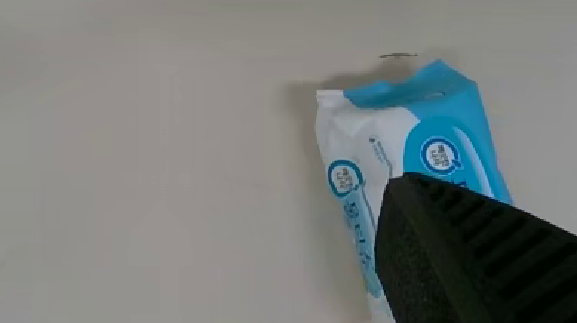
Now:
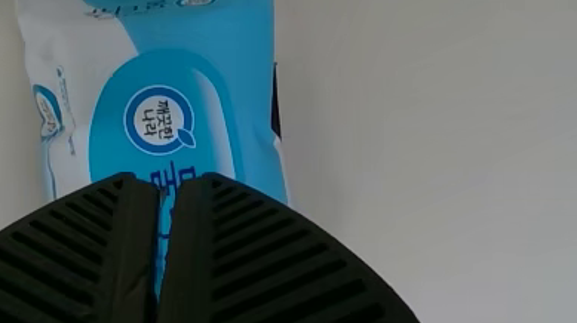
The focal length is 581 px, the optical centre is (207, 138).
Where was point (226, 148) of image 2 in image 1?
[480, 168]
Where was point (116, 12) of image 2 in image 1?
[393, 106]
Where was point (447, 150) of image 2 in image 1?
[571, 184]
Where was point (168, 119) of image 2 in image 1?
[445, 154]
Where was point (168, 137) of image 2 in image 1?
[447, 164]
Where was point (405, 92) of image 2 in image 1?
[536, 150]
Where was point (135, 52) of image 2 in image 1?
[418, 120]
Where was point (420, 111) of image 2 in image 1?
[548, 161]
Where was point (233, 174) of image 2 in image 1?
[488, 182]
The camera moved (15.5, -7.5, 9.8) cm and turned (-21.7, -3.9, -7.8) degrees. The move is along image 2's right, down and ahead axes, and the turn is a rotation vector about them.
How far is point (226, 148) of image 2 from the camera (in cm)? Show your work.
Match in image 1: (480, 168)
Lens distortion: small
With the camera's turn undone = (480, 168) rotated by (21.7, 3.9, 7.8) degrees = (552, -17)
Parallax in x = 552 - 226 = 326 px
Pixels from centre = 552 - 207 = 345 px
Depth = (focal length × move right - pixels from centre × move ahead) / parallax = (581 × 15.5 - 345 × 9.8) / 326 = (9005.5 - 3381) / 326 = 5624.5 / 326 = 17.3 cm
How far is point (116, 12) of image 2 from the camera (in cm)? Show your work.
Match in image 1: (393, 106)
Lens distortion: small
With the camera's turn undone = (393, 106) rotated by (21.7, 3.9, 7.8) degrees = (477, -101)
Parallax in x = 477 - 116 = 361 px
Pixels from centre = 477 - 207 = 270 px
Depth = (focal length × move right - pixels from centre × move ahead) / parallax = (581 × 15.5 - 270 × 9.8) / 361 = (9005.5 - 2646) / 361 = 6359.5 / 361 = 17.6 cm
